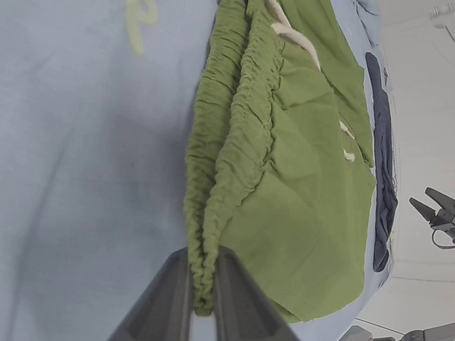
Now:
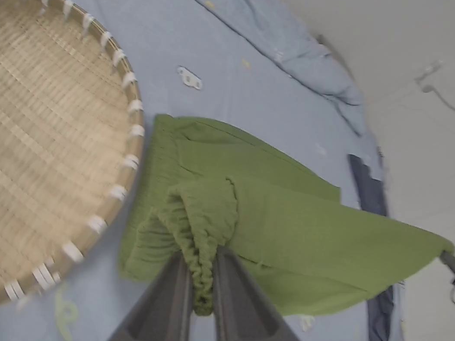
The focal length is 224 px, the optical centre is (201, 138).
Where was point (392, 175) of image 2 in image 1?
[394, 94]
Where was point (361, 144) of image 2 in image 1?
[373, 55]
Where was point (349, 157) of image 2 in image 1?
[367, 56]
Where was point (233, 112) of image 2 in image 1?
out of view
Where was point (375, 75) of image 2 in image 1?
[390, 4]
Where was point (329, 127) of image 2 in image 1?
[352, 19]
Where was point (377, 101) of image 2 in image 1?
[389, 26]
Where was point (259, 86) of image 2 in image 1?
out of view
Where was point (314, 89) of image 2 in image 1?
out of view
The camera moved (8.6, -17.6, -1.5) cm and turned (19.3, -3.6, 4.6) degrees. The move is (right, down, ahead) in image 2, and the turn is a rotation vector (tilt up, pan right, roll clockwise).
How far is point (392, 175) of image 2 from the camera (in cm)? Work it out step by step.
Same point in image 1: (394, 94)
Lens distortion: too large to triangulate
Estimated depth ≈ 90.0 cm
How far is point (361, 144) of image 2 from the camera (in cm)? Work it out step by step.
Same point in image 1: (373, 55)
Lens distortion: too large to triangulate
Estimated depth ≈ 86.1 cm
